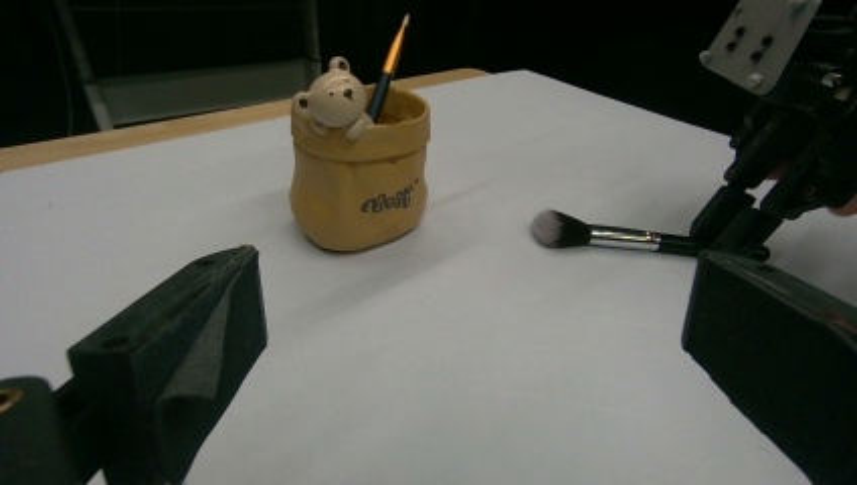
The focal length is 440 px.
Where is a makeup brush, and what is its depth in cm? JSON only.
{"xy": [560, 231], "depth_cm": 27.8}
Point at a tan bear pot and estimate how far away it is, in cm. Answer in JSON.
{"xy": [358, 192], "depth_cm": 23.7}
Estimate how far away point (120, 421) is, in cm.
5.8
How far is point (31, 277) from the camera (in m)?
0.223
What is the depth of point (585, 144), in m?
0.431
